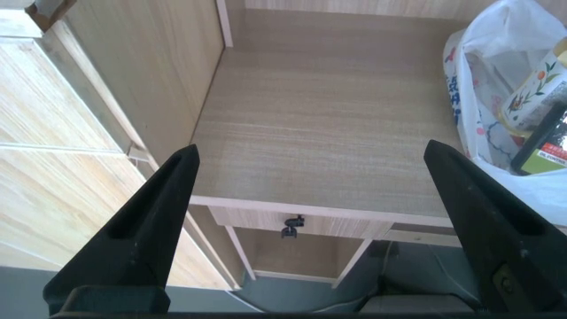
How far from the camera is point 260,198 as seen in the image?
0.377 meters

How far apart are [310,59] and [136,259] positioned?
20.08 inches

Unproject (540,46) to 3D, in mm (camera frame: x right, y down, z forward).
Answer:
(389, -183, 438)

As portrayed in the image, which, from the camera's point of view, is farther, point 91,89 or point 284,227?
point 284,227

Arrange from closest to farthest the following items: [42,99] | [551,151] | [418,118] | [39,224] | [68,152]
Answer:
[42,99] → [68,152] → [551,151] → [418,118] → [39,224]

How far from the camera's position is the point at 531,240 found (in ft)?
0.251

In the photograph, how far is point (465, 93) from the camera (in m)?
0.391

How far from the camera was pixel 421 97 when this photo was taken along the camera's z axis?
48.2 centimetres

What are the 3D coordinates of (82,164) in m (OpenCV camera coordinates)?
(-0.213, -0.003, 0.307)

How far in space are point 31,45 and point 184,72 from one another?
0.681 ft

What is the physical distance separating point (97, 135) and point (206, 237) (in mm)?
323

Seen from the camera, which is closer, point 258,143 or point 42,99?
point 42,99

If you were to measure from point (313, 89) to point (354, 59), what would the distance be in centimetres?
11.4

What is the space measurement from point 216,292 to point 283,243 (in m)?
0.279

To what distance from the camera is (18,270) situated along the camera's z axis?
1.023 metres

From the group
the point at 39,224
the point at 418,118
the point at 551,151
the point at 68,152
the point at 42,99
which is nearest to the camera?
the point at 42,99

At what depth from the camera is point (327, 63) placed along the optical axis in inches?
20.70

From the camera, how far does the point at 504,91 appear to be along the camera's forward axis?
480mm

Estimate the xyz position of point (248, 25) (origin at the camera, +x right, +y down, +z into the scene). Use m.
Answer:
(-0.071, -0.287, 0.588)

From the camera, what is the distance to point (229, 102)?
468 mm

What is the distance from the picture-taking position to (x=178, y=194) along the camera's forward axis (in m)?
0.109

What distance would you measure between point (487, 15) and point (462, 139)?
0.225 m

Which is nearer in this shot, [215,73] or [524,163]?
[524,163]
